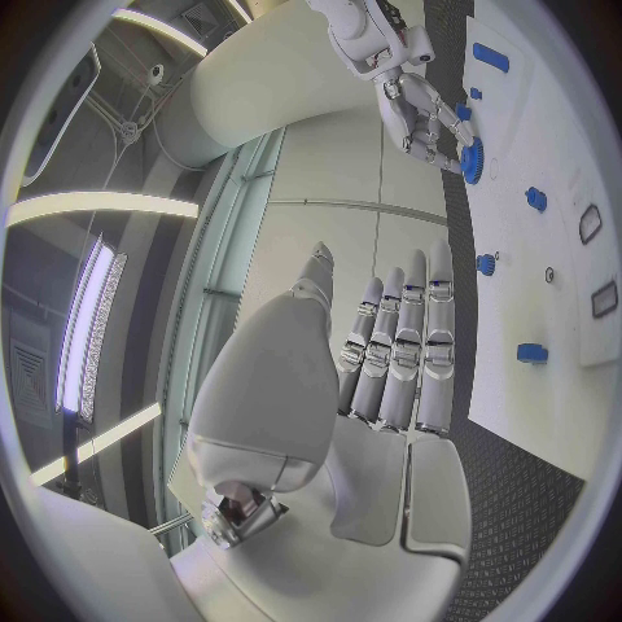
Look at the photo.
Say which is more distant from the camera: the surface at x=338, y=303 or the surface at x=270, y=211. -> That would be the surface at x=270, y=211.
Find the distance between the surface at x=192, y=149 and the surface at x=338, y=303. -> Best guess: 1.753m.
At what distance from the camera does the surface at x=301, y=172 appear? -> Depth: 1.105m.
Camera distance of the surface at x=192, y=149? -> Roughly 1.120m.
